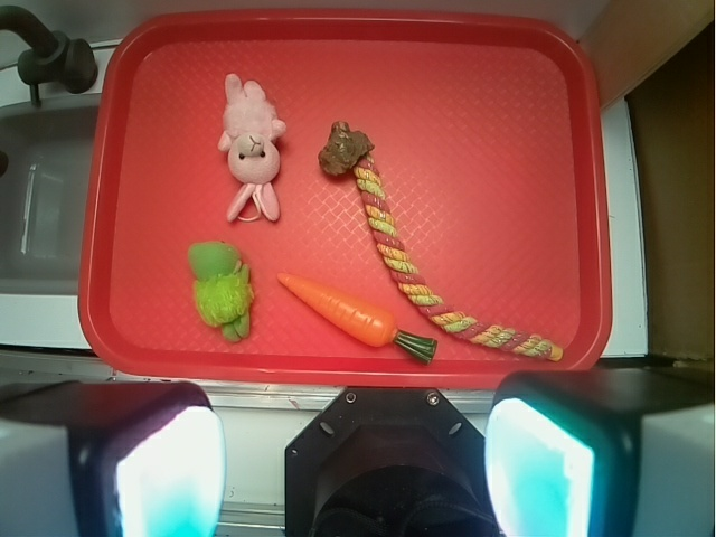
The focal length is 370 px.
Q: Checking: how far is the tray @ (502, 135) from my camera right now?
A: 31.5 cm
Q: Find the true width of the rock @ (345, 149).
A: 4.0 cm
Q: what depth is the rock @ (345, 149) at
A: 28.4 cm
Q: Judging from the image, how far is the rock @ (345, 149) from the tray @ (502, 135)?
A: 14.3 cm
